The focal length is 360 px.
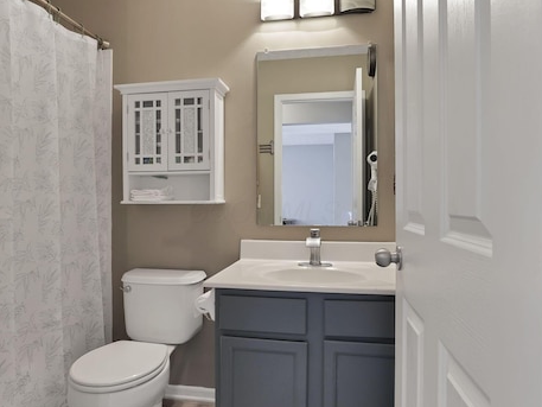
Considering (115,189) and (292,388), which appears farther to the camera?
(115,189)

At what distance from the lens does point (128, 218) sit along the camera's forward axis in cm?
215

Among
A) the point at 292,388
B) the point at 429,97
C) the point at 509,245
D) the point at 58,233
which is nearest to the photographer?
the point at 509,245

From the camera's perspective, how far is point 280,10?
196cm

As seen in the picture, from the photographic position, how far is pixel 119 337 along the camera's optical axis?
217 centimetres

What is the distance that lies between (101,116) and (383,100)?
160cm

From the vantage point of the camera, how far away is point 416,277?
2.62 ft

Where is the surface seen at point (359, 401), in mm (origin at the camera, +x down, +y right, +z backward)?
(751, 336, -1358)

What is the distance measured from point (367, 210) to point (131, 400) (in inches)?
55.1

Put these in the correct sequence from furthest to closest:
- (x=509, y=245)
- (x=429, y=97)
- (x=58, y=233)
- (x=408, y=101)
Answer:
(x=58, y=233), (x=408, y=101), (x=429, y=97), (x=509, y=245)

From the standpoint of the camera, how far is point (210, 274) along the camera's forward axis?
206 centimetres

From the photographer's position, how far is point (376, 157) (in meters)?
1.91

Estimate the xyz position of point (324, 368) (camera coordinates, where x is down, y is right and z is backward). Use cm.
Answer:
(64, 21, -139)

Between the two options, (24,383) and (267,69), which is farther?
(267,69)

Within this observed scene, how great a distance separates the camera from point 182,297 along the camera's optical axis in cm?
189

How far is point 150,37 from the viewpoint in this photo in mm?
2139

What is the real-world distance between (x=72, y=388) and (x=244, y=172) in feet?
4.22

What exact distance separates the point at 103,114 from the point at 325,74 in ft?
4.26

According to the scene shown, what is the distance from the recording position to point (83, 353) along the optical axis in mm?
1899

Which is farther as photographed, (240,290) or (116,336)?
(116,336)

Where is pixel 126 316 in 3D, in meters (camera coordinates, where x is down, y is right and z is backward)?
(0.61, -0.79, -1.93)

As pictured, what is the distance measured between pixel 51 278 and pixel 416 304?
163 cm

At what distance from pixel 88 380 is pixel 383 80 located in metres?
1.95
